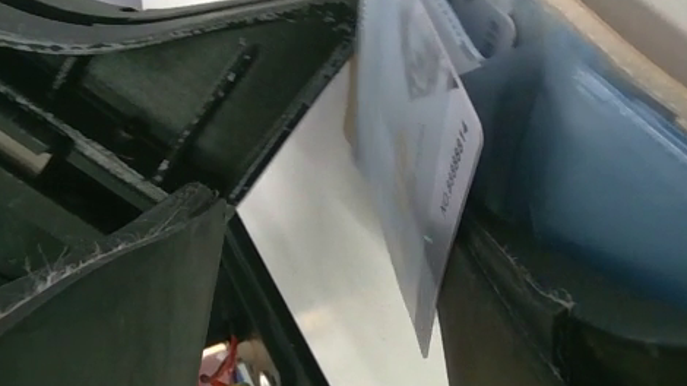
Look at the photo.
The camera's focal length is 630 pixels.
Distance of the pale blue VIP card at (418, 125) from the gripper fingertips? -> 29 mm.
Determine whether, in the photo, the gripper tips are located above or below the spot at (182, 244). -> Above.
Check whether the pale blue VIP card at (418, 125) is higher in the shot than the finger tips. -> Yes.
